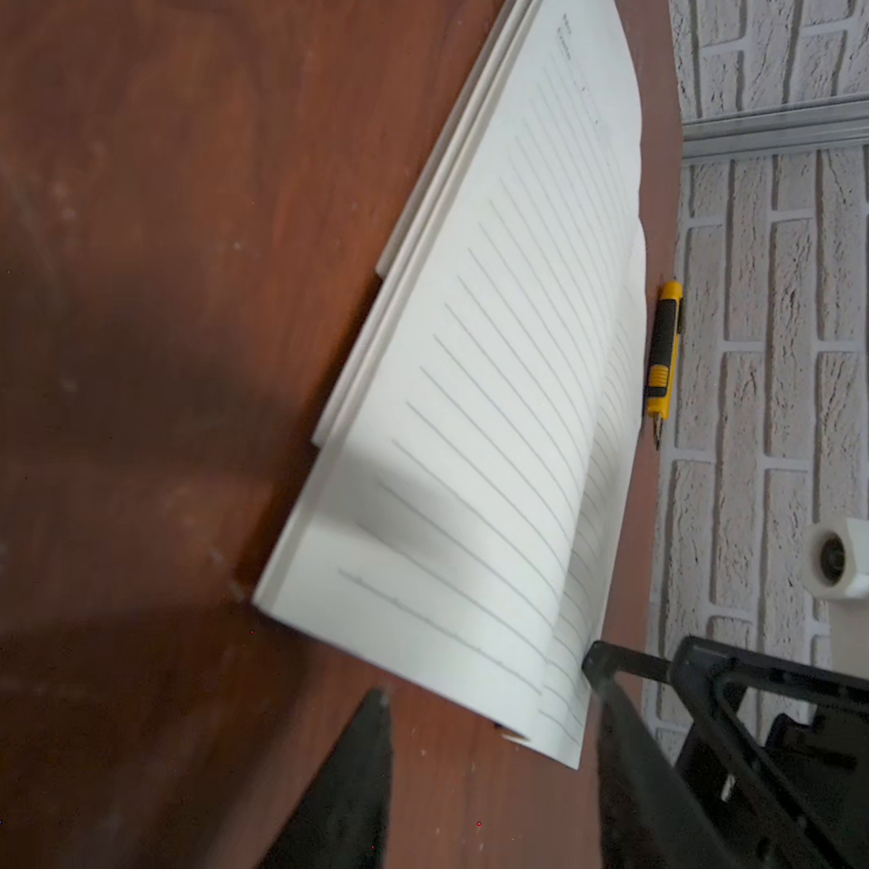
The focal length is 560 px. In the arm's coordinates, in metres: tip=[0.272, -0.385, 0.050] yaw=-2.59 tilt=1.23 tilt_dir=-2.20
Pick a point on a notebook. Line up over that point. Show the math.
Notebook: at (441, 564)
Spot straight below the gripper: (354, 666)
Error right in the image ≈ 0.028 m
Error up in the image ≈ 0.009 m
Image right, in the arm's axes = (cos(yaw), sin(yaw)) = (cos(-2.59), sin(-2.59)) = (-0.852, -0.524)
Image up, in the arm's axes = (-sin(yaw), cos(yaw)) = (0.524, -0.852)
Move = error right × image right + error up × image up = 0.028 × (-0.852, -0.524) + 0.009 × (0.524, -0.852) = (-0.019, -0.022) m
New position = tip + move = (0.272, -0.385) + (-0.019, -0.022) = (0.253, -0.407) m
Distance to move = √((-0.019)² + (-0.022)²) = 0.029 m
Lined up to begin with (within 0.02 m)? 0.029 ≥ 0.02, so no
